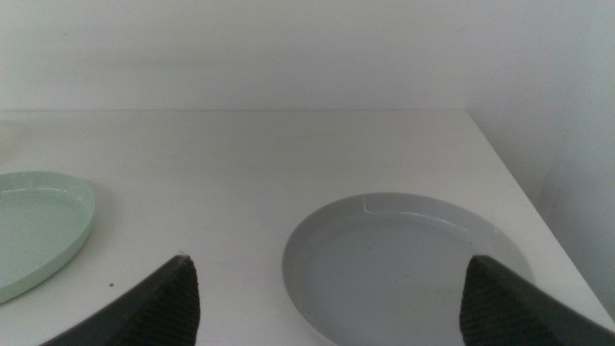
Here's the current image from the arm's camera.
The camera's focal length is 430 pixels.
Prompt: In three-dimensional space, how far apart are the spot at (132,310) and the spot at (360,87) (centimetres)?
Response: Looks like 55.7 centimetres.

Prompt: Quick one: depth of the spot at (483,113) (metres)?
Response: I'd estimate 0.627 metres.

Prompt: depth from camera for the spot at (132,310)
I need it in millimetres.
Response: Approximately 86 millimetres.

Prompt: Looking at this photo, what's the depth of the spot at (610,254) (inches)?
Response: About 19.9 inches.

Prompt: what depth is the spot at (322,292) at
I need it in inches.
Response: 12.8 inches or so.

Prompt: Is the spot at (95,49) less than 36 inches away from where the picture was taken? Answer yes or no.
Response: yes

